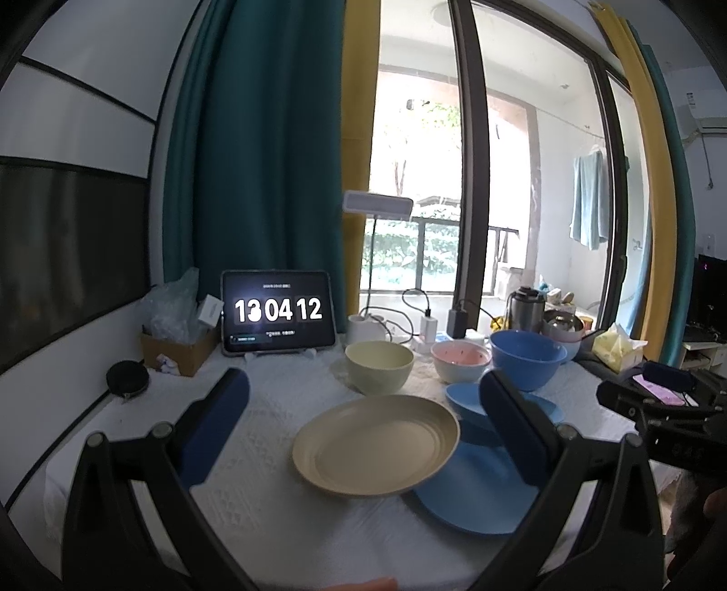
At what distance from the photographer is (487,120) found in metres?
0.680

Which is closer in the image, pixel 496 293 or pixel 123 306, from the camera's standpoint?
pixel 123 306

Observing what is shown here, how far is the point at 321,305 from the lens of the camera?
618 millimetres

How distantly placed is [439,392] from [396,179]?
1637mm

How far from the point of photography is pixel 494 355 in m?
0.459

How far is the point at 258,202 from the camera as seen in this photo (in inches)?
22.54

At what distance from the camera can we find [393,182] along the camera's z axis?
1.802 meters

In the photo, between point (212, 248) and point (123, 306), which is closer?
point (123, 306)

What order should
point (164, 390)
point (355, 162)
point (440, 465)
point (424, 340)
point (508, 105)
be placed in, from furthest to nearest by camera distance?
point (508, 105) > point (424, 340) > point (355, 162) > point (164, 390) > point (440, 465)

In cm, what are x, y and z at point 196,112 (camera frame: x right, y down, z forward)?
(-37.9, -41.4, 45.6)

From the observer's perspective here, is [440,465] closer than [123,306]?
Yes

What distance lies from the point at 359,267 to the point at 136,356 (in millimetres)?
536

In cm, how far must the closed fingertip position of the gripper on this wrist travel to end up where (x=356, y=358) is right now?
37.2

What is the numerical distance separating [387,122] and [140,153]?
5.442 ft

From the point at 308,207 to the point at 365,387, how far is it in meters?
0.393

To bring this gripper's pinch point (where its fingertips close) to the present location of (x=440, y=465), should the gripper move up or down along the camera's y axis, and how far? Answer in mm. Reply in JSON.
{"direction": "down", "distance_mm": 128}

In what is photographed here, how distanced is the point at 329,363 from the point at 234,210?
0.395m

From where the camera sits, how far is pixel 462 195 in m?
0.779

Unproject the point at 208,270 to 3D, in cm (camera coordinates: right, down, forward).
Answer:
(-36.8, -5.5, 59.9)

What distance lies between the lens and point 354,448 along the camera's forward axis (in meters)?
0.318

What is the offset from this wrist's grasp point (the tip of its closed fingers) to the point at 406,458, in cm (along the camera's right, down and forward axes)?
(5.4, 16.2, 15.9)

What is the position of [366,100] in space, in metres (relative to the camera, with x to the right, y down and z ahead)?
(0.012, -0.443, 0.531)

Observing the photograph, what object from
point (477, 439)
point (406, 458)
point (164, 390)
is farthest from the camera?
point (164, 390)

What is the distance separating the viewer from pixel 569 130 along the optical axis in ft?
6.083

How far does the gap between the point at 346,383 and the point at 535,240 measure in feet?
7.946

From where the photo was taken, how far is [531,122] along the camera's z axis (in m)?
1.882

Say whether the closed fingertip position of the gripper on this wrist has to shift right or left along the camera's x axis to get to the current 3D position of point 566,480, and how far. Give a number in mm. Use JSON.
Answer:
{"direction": "right", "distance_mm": 53}
